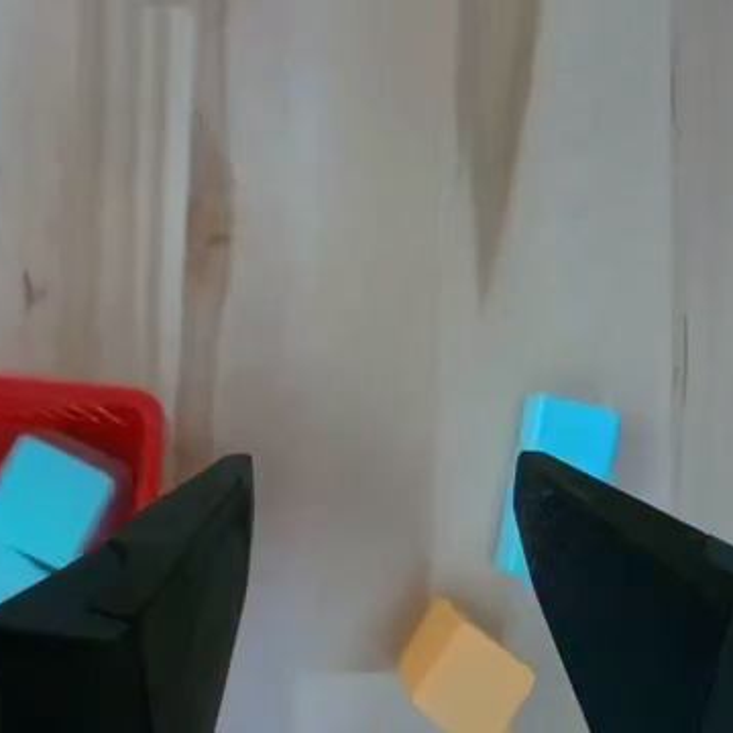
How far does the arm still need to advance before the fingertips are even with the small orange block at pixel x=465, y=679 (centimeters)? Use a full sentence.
Measured along the approach axis, the fingertips are short of the small orange block at pixel x=465, y=679 by 5.9 centimeters.
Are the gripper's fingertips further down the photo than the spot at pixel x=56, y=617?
No.
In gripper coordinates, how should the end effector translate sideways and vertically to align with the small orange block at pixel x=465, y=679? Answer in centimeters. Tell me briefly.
It's 3.0 centimeters right and 10.0 centimeters down.
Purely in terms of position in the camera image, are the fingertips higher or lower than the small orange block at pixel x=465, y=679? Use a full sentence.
In the camera image, the fingertips appear higher than the small orange block at pixel x=465, y=679.
